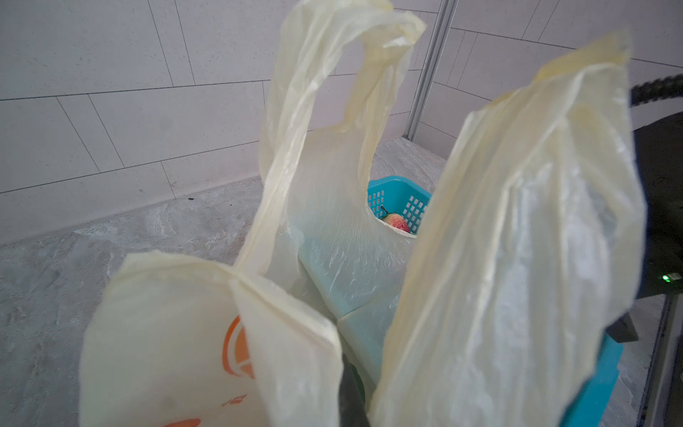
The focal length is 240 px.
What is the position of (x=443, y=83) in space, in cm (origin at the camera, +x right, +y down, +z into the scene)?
(32.9, -39.0, 71.9)

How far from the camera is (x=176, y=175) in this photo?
19.51 inches

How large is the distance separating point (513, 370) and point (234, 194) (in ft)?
1.721

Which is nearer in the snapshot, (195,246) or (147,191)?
(195,246)

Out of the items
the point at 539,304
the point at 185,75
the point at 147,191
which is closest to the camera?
the point at 539,304

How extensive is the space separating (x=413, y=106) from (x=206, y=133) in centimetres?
64.4

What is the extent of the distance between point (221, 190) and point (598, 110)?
54.7 cm

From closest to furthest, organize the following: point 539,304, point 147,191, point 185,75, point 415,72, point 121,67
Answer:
point 539,304, point 121,67, point 185,75, point 147,191, point 415,72

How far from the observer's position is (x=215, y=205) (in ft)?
1.566

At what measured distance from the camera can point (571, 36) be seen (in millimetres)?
496

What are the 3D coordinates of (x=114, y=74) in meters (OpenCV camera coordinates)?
(-0.338, -0.212, 0.366)

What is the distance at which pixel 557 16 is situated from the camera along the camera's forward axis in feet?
1.645

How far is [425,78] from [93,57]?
2.530 feet

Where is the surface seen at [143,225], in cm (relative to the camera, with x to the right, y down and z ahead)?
(-33.7, 0.6, 42.2)

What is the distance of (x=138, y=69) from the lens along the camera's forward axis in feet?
1.239

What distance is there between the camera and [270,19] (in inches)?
17.27

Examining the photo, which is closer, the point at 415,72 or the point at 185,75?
the point at 185,75

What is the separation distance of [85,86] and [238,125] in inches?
9.00

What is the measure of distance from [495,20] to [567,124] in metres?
0.761

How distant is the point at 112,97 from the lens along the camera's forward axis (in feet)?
1.239

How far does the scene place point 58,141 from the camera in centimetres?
37.1

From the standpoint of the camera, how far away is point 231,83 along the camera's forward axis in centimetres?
46.0

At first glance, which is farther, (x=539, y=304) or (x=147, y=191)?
(x=147, y=191)
